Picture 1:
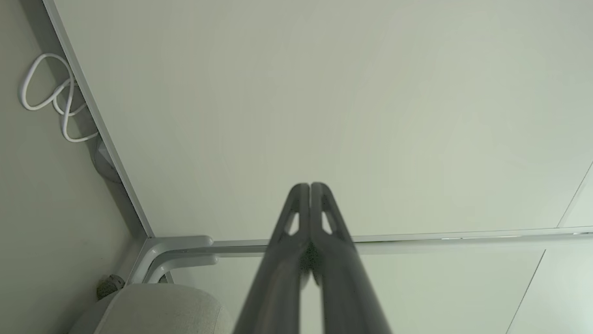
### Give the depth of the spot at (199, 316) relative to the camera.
64.6 centimeters

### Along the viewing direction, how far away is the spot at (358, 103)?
68.3 centimeters

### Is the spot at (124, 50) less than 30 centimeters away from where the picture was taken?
no

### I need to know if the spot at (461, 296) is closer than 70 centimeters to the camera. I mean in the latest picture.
no

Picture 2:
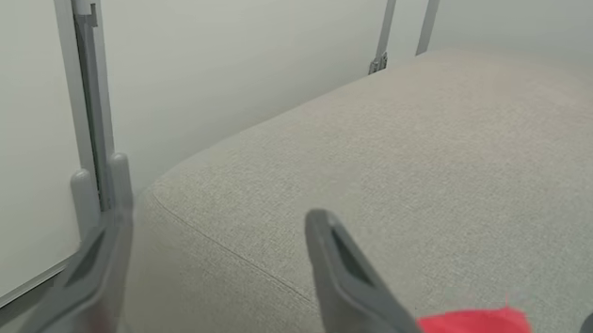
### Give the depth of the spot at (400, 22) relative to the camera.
156.4 centimeters

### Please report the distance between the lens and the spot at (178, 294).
49.5 centimeters

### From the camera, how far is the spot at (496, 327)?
14.0 centimeters

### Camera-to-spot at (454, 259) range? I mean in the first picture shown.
90.1 centimeters

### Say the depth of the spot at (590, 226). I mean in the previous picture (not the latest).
84.1 centimeters

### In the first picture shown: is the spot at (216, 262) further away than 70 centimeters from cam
yes

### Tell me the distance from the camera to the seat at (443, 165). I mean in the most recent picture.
58.6 centimeters

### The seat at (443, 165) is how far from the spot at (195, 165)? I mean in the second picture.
30.6 centimeters

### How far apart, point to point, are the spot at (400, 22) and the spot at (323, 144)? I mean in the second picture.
108.0 centimeters

